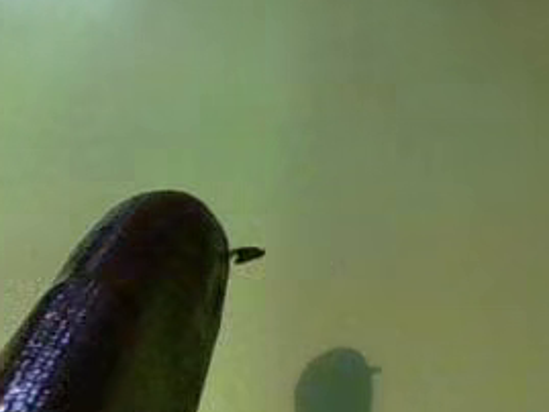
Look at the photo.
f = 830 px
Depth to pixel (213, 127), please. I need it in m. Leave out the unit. 0.258
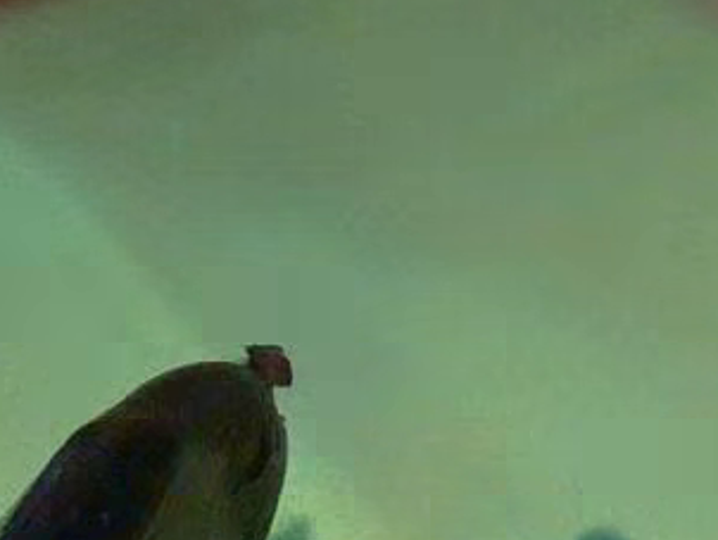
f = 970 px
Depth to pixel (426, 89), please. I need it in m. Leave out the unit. 0.404
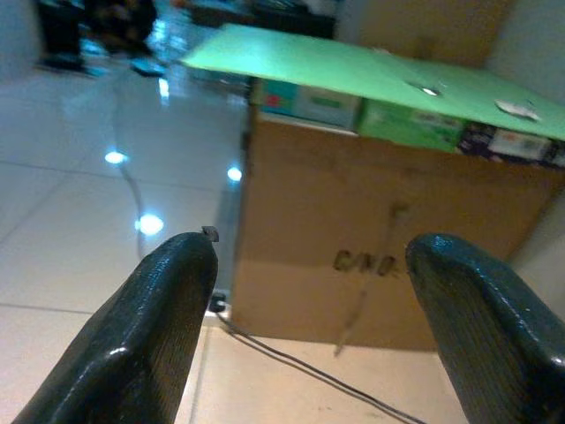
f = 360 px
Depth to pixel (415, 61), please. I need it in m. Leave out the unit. 0.829
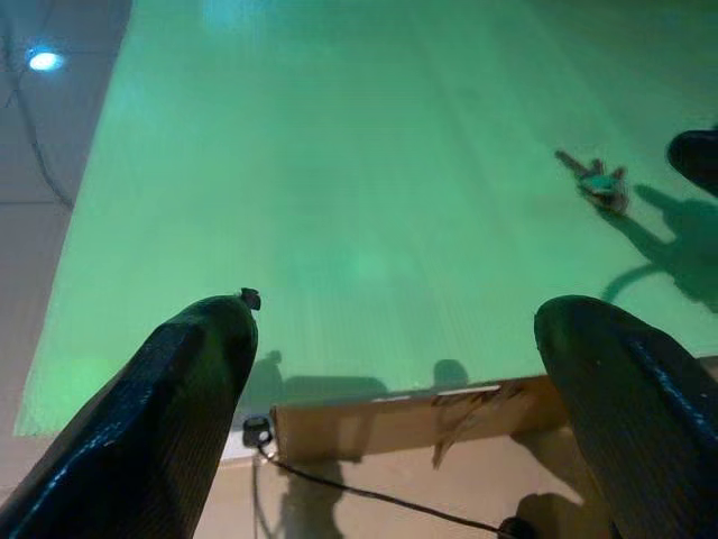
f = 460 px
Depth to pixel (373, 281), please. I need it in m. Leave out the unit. 0.228
